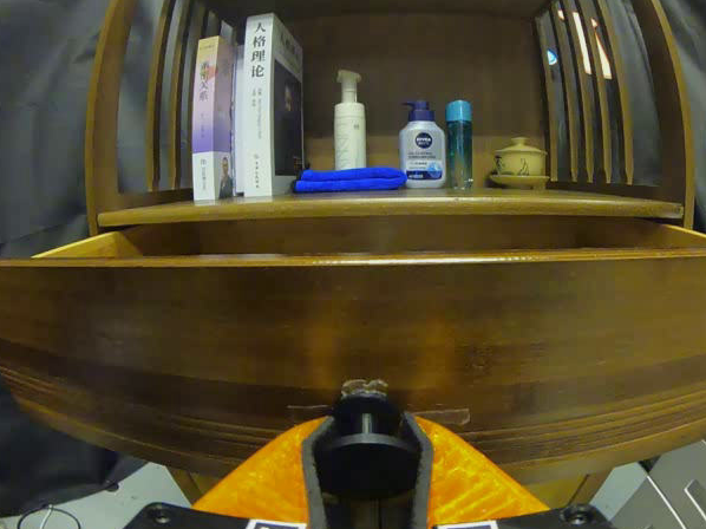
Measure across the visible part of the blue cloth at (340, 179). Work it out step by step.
Actual size ≈ 13.1 cm
Edge pixels: (296, 181), (405, 178)
Size in the image = √((405 - 296)² + (181 - 178)²) = 109 px
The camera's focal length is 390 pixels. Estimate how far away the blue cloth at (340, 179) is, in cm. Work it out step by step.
Depth = focal length · actual size / size in the image = 390 · 13.1 / 109 = 46.9 cm
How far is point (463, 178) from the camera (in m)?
0.513
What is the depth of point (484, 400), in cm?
14.8
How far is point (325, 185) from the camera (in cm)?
44.4
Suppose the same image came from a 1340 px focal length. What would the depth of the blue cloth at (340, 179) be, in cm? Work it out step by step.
Depth = focal length · actual size / size in the image = 1340 · 13.1 / 109 = 161.0 cm
